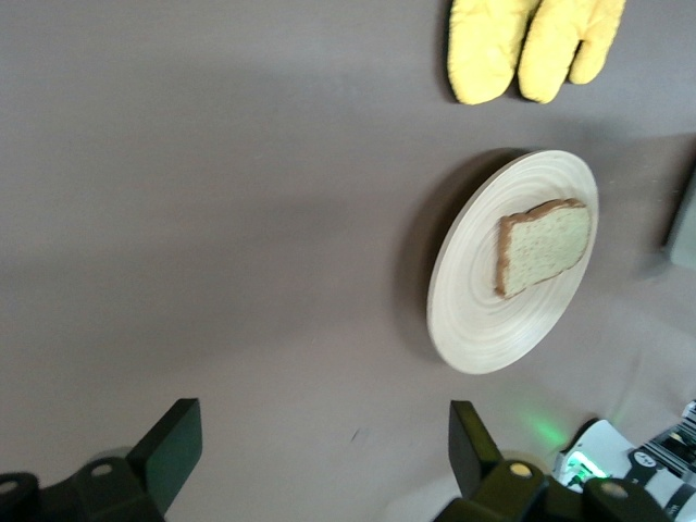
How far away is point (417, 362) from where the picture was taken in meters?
0.558

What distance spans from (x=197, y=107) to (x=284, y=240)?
134mm

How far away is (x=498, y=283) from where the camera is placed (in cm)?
54.0

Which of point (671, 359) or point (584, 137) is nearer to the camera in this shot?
point (584, 137)

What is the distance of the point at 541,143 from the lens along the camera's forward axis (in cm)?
52.7

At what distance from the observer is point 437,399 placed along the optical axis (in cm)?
61.6

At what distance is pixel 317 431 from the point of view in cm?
50.7

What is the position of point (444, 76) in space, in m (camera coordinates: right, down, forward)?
(0.092, -0.187, 0.415)

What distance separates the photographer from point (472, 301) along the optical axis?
536mm

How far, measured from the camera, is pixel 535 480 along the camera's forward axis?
0.330ft

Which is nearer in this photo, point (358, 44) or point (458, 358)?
point (358, 44)

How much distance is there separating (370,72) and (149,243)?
23.7cm

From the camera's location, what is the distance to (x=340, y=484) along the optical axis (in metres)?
0.571

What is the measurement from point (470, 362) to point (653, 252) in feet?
1.729

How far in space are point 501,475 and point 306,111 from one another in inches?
12.65

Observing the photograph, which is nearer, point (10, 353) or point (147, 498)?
point (147, 498)

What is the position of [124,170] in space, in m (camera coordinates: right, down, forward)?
(-0.164, -0.069, 0.303)

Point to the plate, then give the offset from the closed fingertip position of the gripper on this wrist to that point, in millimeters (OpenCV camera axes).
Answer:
(479,315), offset (178, 4, 388)
